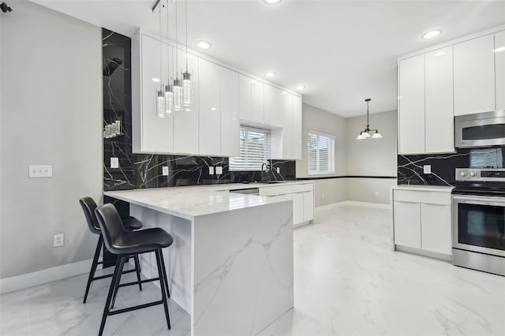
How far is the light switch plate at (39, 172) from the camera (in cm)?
227.7
